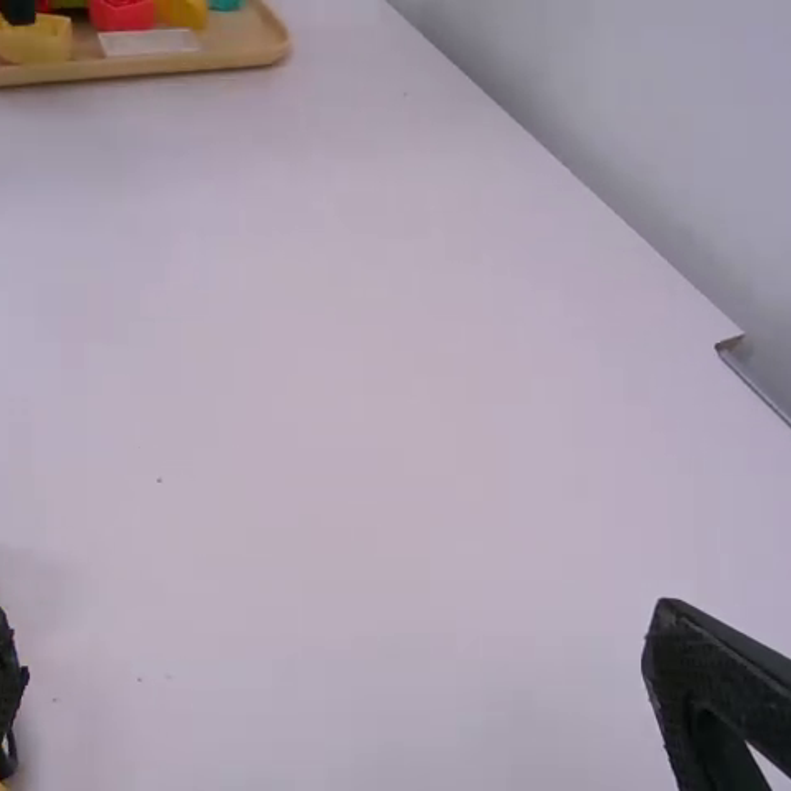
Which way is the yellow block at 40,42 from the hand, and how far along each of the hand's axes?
left by 0.184m, then up by 0.102m, then forward by 0.394m
